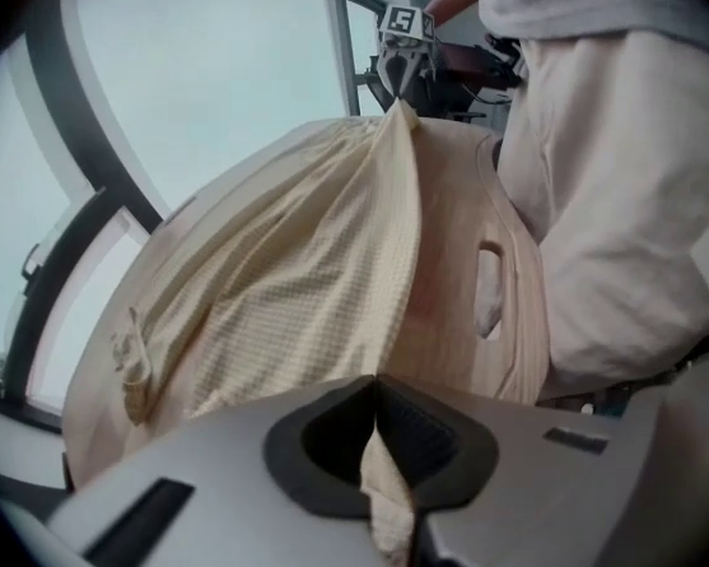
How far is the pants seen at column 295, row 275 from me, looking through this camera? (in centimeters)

approx. 19.5cm

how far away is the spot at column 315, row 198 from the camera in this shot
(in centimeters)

approx. 25.1cm

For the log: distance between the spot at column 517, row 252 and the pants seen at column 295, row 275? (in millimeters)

approx. 251mm

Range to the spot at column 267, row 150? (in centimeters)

approx. 51.5cm

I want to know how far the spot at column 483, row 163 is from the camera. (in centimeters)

approx. 29.7cm

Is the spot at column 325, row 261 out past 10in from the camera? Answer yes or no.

no

